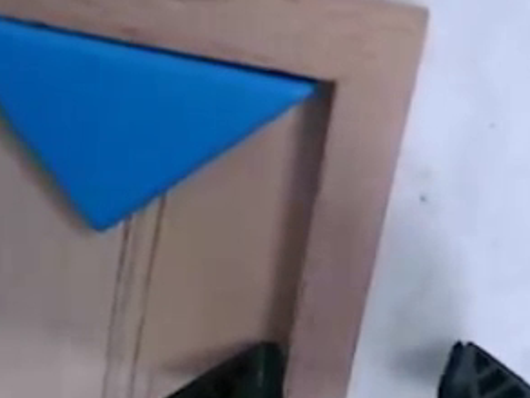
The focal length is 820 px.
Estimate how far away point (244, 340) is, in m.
0.120
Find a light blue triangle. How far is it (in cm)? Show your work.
Position in the image: (118, 120)
Edge pixels: (85, 219), (120, 45)
Apparent span = √((120 − 85)² + (219 − 45)²) = 177 px
Real span ≈ 2.4 cm
Distance = focal length × real span ÷ apparent span = 820 × 2.4 ÷ 177 = 11.1 cm
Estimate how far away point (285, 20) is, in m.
0.099
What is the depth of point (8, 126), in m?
0.108
